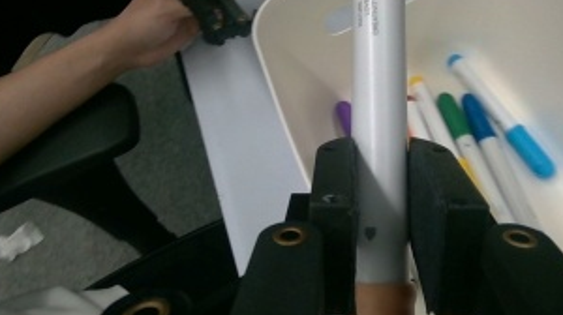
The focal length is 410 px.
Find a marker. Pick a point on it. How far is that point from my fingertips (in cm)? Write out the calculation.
Where the fingertips would meet: pixel (371, 164), depth ≈ 11.2 cm
Marker: pixel (522, 143), depth ≈ 31.8 cm
Forward = object depth - fingertip depth = 31.8 - 11.2 = 20.6 cm
Right of the fingertips ≈ 13.4 cm
Down from the fingertips ≈ -0.4 cm
Straight-line distance = √(forward² + right² + down²) = √(20.6² + 13.4² + (-0.4)²) = 24.6 cm
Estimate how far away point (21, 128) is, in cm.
37.0
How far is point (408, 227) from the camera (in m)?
0.091
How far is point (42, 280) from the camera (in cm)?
111.9
